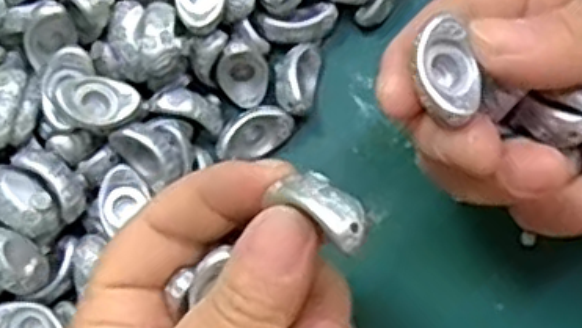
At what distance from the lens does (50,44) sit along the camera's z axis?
291mm

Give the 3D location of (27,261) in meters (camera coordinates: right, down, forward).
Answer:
(-0.081, 0.030, 0.272)

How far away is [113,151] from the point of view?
0.941ft

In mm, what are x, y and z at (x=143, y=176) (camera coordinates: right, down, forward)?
(-48, 4, 286)

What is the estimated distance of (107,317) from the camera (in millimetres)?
224

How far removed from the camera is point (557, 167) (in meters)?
0.219

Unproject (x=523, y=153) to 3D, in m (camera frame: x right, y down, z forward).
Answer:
(0.057, -0.003, 0.221)

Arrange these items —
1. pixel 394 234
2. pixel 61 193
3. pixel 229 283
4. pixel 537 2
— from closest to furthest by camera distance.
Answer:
pixel 229 283 → pixel 537 2 → pixel 61 193 → pixel 394 234

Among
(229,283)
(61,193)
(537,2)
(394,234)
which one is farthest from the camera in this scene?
(394,234)

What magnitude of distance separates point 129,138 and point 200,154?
0.026m

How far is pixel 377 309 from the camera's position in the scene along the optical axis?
299 millimetres

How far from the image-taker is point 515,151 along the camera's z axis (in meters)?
0.221

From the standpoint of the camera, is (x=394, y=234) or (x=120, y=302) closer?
(x=120, y=302)

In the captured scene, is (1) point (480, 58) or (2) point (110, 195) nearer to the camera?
(1) point (480, 58)

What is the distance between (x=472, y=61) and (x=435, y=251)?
10.0 centimetres

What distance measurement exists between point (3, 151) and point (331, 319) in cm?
12.9

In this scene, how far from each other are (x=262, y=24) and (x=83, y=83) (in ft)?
0.216

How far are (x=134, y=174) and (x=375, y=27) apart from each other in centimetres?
9.9

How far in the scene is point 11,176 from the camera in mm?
273

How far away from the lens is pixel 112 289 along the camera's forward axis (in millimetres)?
226

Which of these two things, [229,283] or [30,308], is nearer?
[229,283]

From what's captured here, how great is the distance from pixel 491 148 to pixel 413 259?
0.094 metres

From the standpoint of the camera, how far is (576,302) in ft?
0.970
